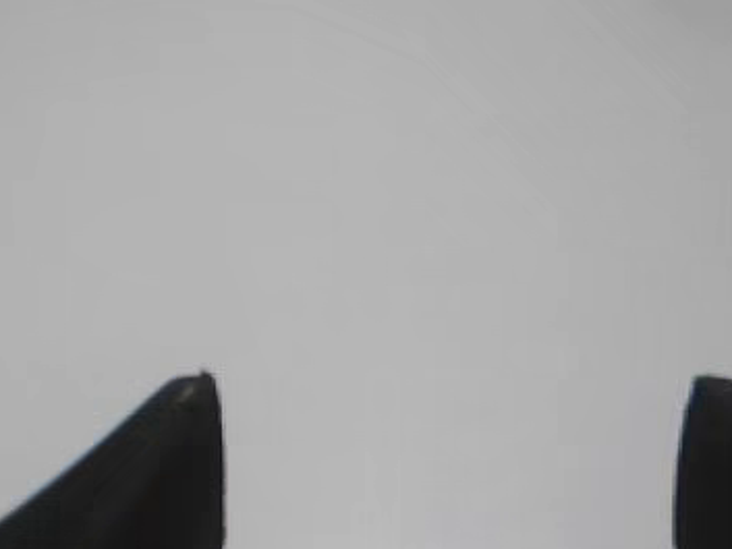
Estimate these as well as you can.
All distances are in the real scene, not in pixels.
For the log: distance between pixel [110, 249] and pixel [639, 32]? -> about 29.3 cm
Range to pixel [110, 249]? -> about 45.1 cm
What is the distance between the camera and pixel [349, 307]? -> about 42.7 cm
